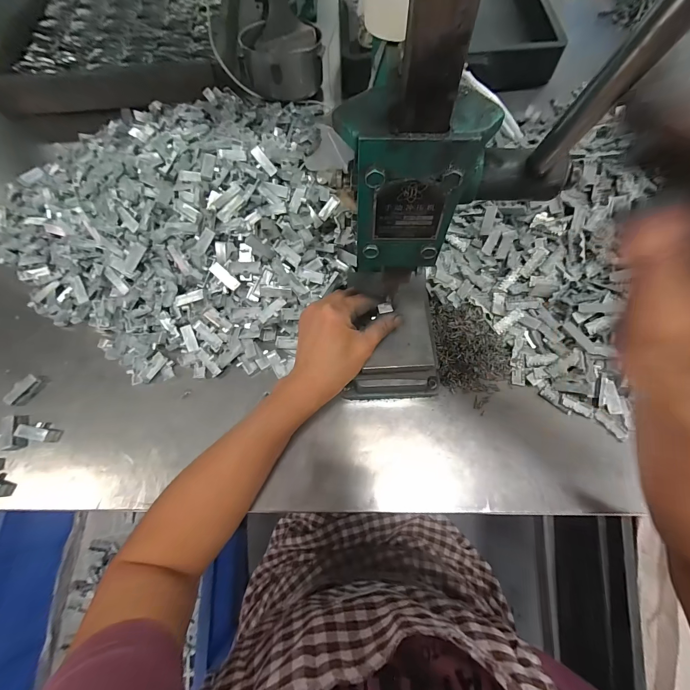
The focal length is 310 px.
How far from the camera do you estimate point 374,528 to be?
431mm

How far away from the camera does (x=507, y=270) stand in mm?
386

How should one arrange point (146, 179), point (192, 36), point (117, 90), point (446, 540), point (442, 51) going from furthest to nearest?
point (192, 36), point (117, 90), point (446, 540), point (146, 179), point (442, 51)

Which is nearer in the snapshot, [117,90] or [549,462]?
[549,462]

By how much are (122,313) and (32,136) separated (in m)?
0.472

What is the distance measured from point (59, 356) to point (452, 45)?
486 millimetres

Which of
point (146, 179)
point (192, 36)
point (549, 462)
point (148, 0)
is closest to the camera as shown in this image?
point (549, 462)

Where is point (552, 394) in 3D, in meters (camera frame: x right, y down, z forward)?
(0.230, 0.055, 0.348)

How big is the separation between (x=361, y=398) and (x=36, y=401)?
1.228 feet

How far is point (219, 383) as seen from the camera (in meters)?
0.369

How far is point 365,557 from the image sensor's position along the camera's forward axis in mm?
388

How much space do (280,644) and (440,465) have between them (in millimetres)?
202

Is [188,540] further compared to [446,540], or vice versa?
[446,540]

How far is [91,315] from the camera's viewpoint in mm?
392

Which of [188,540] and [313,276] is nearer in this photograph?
[188,540]

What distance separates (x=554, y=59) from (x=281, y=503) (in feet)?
2.572

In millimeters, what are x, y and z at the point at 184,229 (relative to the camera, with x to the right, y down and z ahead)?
(-185, -134, 363)

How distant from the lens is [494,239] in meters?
0.405

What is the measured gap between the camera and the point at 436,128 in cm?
14.0

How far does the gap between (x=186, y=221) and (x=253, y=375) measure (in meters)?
0.194

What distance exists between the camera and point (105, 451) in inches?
13.59

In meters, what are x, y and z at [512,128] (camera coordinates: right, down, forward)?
(0.085, -0.109, 0.158)

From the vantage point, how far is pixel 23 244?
43.5 cm
